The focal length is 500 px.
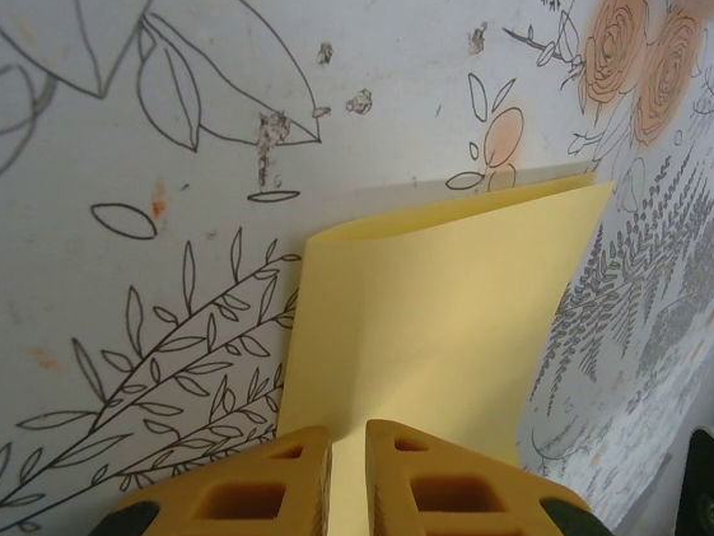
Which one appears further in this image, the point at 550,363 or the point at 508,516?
the point at 550,363

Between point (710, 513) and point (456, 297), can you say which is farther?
point (710, 513)

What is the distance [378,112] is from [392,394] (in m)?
0.056

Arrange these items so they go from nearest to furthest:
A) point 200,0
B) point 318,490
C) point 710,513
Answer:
point 200,0, point 318,490, point 710,513

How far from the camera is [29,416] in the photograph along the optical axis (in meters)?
0.053

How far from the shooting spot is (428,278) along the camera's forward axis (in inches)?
3.67

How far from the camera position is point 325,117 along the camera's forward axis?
0.065 m

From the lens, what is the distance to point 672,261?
0.765 feet

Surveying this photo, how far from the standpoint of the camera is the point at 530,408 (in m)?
0.172

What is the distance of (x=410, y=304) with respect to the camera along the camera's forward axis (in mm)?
93

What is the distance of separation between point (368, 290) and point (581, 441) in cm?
21.1

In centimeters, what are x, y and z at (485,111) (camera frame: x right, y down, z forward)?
(2.3, -2.8, 8.9)

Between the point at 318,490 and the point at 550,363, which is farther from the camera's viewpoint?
the point at 550,363

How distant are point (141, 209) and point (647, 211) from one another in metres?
0.177

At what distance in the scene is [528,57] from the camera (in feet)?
0.301

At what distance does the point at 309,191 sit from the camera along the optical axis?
0.068 meters

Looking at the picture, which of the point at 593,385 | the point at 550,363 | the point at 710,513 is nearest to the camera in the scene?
the point at 710,513

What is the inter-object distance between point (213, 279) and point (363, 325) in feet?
0.099

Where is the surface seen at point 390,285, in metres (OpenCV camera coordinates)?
(0.006, 0.003, 0.086)

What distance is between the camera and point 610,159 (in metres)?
0.136

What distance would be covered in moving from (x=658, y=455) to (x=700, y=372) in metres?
0.100

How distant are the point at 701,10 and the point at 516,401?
117mm

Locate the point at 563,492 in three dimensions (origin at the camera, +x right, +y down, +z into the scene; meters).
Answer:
(0.027, 0.029, 0.067)
